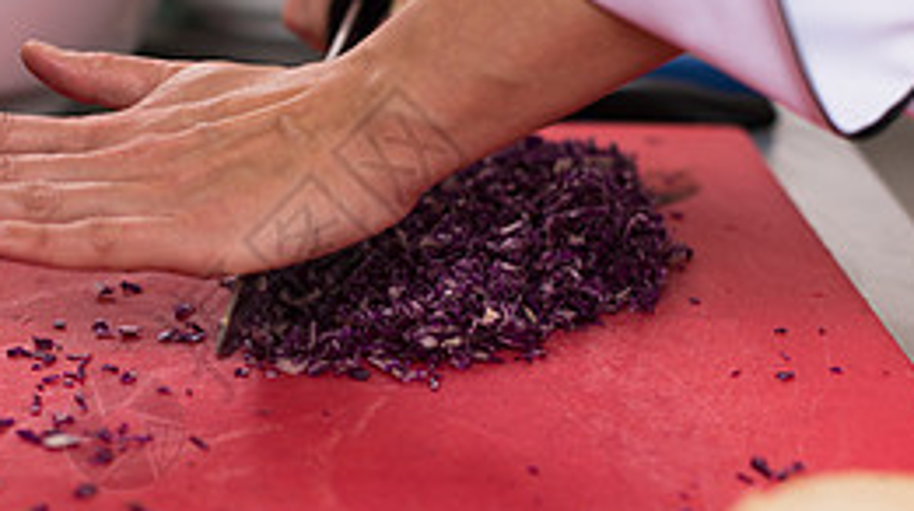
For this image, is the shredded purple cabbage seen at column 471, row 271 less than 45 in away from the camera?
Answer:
yep
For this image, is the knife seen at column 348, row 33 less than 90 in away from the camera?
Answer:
yep
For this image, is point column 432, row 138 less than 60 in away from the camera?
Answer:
yep
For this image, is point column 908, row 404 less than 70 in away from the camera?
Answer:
yep
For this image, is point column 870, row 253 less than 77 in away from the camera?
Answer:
yep
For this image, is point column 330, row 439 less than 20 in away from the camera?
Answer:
nope
